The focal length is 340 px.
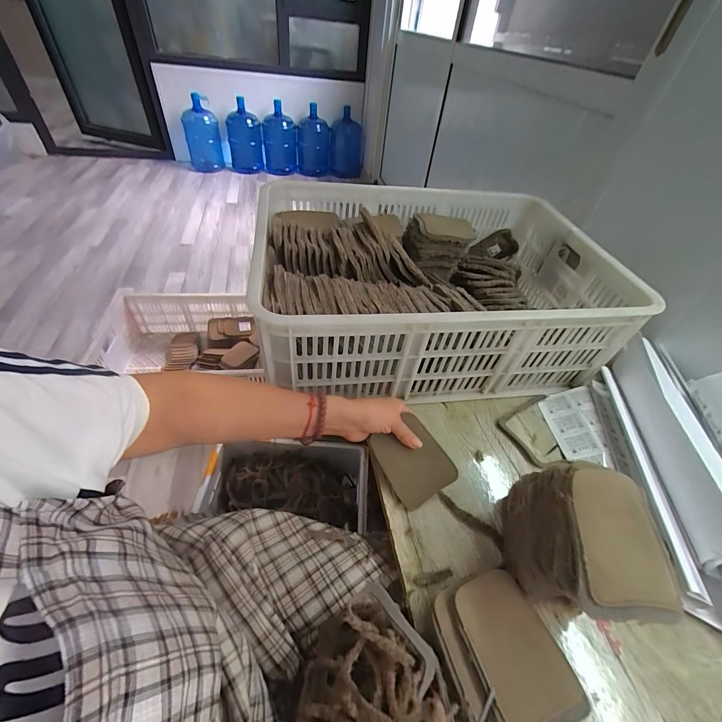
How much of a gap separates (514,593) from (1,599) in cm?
41.7

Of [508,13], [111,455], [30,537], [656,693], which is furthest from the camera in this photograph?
[508,13]

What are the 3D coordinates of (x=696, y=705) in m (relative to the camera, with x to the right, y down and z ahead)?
(0.346, 0.354, 0.346)

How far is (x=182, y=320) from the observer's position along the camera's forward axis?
142.9cm

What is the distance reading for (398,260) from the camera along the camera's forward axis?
586 millimetres

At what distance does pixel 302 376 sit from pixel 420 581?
298 millimetres

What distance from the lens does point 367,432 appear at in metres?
0.445

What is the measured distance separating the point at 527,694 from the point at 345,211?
79.8 centimetres

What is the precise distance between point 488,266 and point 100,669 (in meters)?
0.813

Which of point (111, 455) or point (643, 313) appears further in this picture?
point (643, 313)

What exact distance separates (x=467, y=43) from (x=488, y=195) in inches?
49.57

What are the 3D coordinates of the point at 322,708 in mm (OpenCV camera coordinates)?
(-34, 305, 295)

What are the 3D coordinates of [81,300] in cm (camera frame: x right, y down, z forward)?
(-149.4, -32.5, 179.6)

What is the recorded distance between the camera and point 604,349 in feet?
1.840

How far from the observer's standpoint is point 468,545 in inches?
16.91

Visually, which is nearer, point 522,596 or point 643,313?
point 522,596

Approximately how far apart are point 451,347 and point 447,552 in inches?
10.70

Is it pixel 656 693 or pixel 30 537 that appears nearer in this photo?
pixel 30 537

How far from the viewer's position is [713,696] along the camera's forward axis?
13.90 inches

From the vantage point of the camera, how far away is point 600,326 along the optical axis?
0.505m

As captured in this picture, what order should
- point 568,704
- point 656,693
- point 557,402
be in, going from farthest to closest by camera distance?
1. point 557,402
2. point 656,693
3. point 568,704

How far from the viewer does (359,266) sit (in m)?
0.532

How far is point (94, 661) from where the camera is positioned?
6.18 inches
